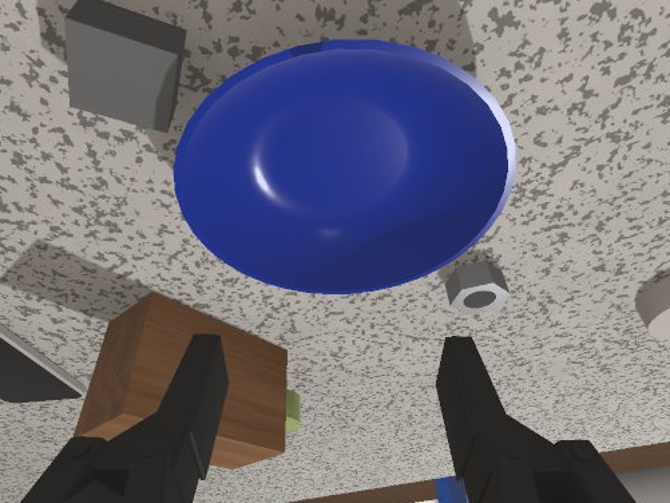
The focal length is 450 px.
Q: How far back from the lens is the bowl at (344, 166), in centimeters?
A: 20.7 centimeters.
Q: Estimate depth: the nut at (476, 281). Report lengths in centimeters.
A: 26.9 centimeters.
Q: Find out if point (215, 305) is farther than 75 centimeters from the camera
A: No.
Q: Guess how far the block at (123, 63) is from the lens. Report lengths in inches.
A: 5.9 inches.
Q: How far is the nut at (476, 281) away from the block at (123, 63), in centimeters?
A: 21.3 centimeters.
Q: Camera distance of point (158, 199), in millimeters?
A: 224 millimeters.
